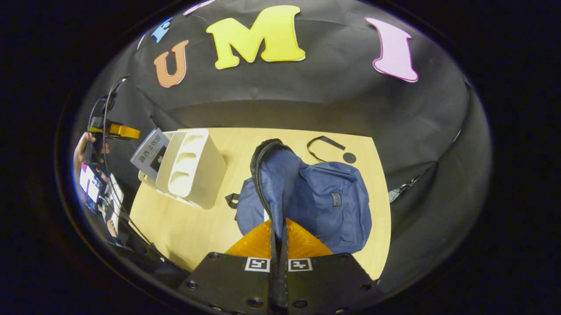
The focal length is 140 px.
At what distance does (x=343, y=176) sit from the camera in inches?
16.00

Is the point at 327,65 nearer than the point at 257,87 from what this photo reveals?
Yes

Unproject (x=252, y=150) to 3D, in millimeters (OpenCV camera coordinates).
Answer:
(-119, -50, 567)

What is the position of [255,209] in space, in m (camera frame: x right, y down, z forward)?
(-0.073, 0.155, 0.372)

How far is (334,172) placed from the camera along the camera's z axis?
41.1 cm

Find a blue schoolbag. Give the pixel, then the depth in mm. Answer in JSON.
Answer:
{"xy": [324, 201], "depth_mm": 372}

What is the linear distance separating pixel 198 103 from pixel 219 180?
448mm

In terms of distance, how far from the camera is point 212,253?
6.2 cm

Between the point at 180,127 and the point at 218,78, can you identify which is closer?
the point at 218,78

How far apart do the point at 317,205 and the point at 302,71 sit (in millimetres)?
477

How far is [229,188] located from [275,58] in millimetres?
536

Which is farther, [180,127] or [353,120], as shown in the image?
[180,127]

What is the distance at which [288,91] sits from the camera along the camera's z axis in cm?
44.6

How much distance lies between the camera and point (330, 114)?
19.43 inches

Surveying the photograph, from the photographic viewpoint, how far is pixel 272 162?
0.535 ft

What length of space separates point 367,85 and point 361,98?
0.07 metres

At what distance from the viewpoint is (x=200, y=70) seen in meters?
0.40

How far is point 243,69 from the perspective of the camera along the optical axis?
0.40 metres
